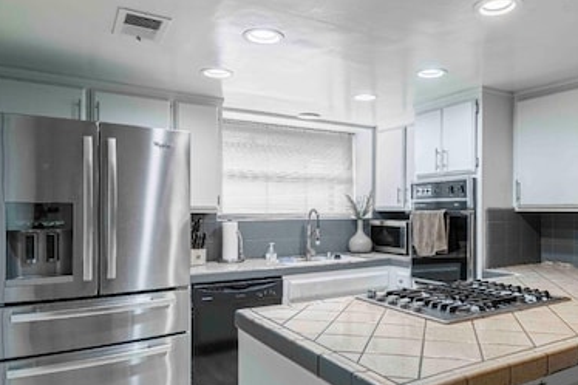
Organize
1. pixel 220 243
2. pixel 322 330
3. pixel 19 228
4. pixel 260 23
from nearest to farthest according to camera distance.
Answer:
pixel 322 330
pixel 260 23
pixel 19 228
pixel 220 243

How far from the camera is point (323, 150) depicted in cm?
445

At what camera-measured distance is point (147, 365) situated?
104 inches

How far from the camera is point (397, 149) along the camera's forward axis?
4127 mm

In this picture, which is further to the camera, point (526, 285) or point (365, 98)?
point (365, 98)

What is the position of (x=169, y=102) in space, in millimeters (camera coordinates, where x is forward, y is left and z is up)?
(3284, 760, 579)

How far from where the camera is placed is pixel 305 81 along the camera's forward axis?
2933 mm

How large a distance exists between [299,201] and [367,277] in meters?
0.99

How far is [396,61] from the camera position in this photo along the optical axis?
8.09ft

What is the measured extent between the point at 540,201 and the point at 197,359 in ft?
7.71

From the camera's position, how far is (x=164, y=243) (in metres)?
2.72

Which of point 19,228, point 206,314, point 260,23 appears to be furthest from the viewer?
point 206,314

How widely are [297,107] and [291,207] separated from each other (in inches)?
37.6

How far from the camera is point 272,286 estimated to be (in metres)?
3.26

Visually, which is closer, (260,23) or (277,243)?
(260,23)

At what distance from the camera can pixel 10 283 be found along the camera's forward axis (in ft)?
7.91

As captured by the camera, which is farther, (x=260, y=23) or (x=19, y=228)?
(x=19, y=228)

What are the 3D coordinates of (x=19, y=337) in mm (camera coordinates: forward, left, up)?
(2405, 1252, -691)

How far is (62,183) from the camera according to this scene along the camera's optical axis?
2.50 metres

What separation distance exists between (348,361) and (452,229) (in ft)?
6.95

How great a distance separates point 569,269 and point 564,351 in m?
1.85

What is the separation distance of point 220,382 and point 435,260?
1.64 m

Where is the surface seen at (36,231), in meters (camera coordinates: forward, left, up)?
(2.50, 1.21, -0.20)
